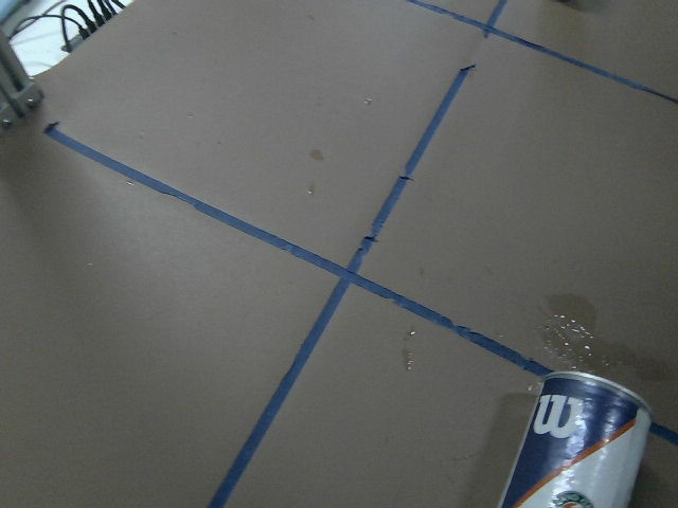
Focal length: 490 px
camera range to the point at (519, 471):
33.7 cm
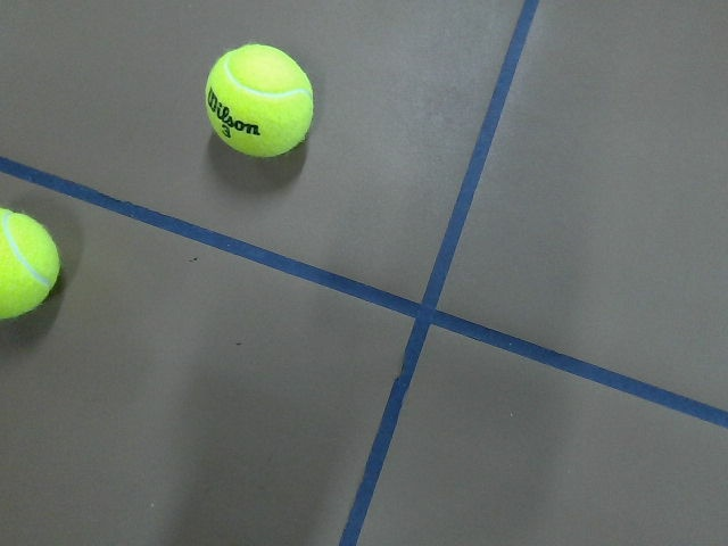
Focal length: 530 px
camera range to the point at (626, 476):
33.3 cm
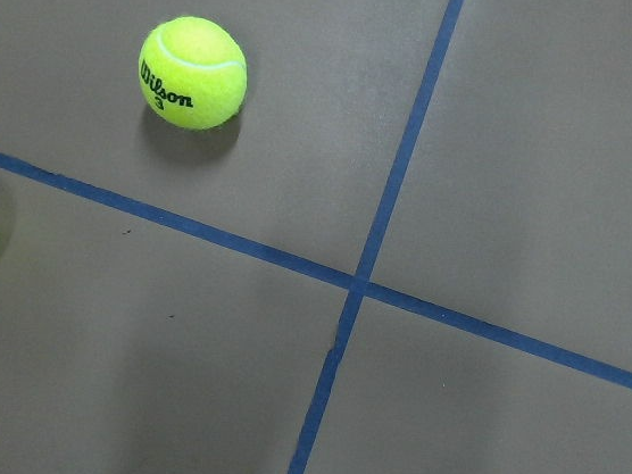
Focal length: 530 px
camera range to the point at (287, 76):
37.6 cm
